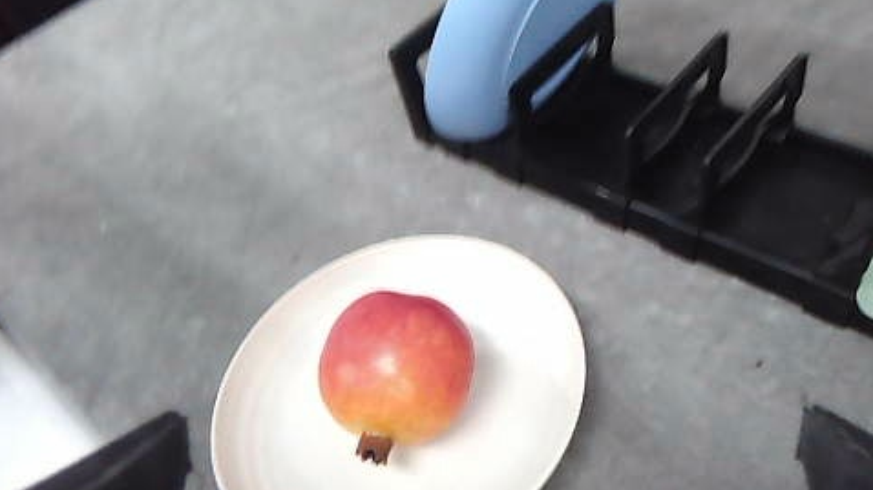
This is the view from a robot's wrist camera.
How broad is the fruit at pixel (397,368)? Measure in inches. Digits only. 3.2
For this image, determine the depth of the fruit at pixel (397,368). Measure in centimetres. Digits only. 39.1
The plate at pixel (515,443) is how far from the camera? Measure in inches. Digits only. 16.6
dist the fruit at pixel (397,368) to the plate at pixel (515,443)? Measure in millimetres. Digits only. 78
